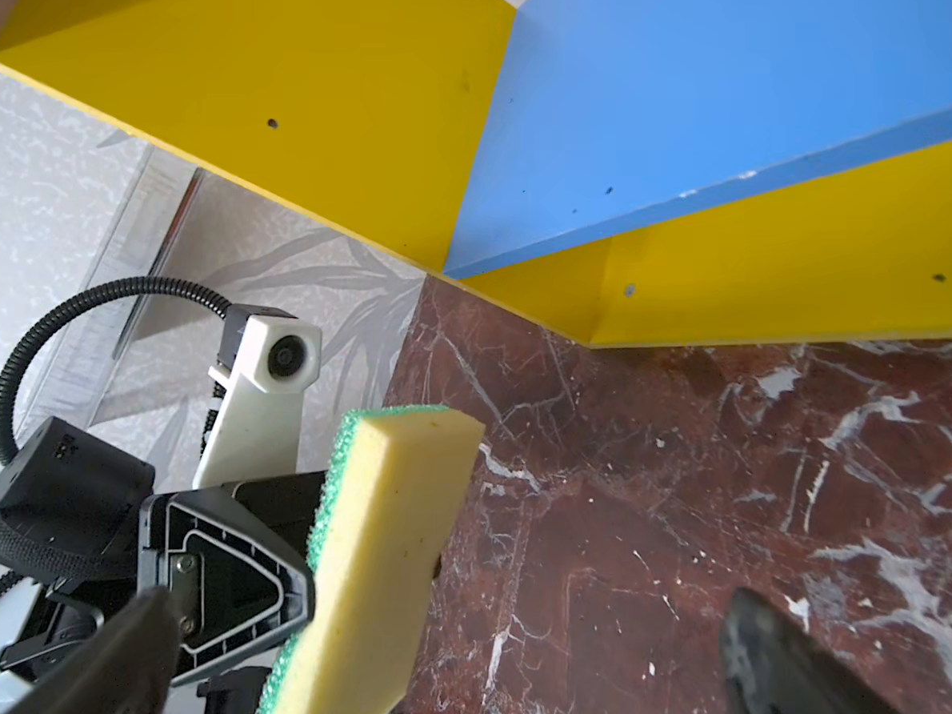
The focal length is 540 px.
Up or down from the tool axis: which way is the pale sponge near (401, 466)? down
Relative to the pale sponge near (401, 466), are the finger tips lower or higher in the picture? lower
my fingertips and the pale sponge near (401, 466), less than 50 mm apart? no
